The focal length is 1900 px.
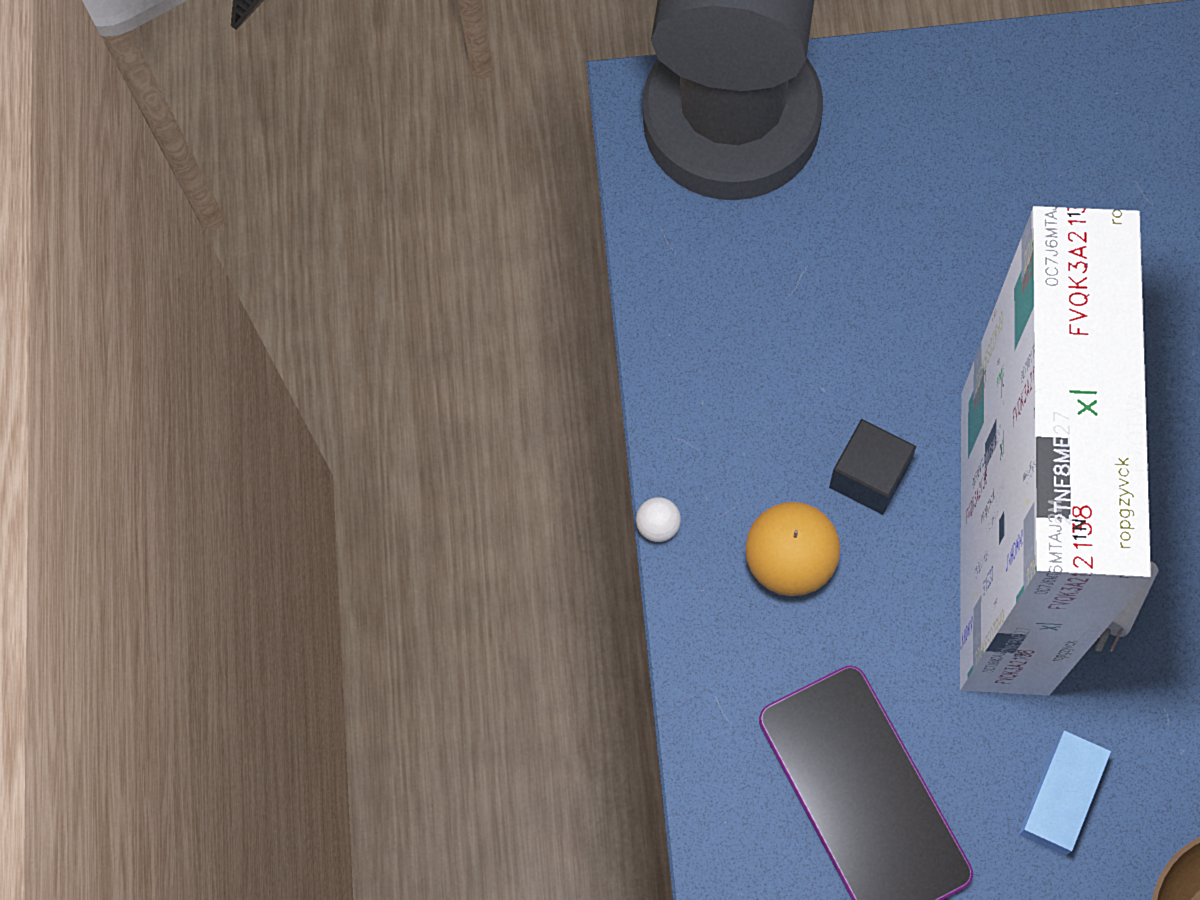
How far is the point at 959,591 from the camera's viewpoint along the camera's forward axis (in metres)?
1.227

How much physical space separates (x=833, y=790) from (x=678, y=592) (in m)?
0.161

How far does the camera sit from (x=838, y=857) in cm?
116.5

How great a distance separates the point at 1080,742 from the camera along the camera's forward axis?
117.0cm

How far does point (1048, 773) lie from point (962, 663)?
0.282ft

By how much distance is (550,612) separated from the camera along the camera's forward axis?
2.114 m

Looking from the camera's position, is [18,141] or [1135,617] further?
[1135,617]

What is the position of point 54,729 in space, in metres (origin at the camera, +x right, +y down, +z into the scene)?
(-0.299, 0.153, 1.043)

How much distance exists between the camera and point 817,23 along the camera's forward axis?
7.724ft

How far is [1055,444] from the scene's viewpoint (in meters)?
0.967

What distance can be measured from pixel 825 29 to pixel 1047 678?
1.363 meters

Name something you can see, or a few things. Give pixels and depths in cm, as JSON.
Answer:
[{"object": "box", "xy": [1054, 454], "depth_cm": 96.5}, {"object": "block", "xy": [1064, 793], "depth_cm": 116.0}]

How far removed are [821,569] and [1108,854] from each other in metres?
0.247

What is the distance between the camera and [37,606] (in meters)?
1.035

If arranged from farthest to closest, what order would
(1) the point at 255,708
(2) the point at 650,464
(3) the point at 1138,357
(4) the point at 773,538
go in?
(1) the point at 255,708
(2) the point at 650,464
(4) the point at 773,538
(3) the point at 1138,357

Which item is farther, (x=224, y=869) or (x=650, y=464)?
(x=224, y=869)

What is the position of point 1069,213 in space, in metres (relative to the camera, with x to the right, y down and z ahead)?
(0.250, -0.126, 1.010)

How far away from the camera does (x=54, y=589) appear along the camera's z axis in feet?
3.508
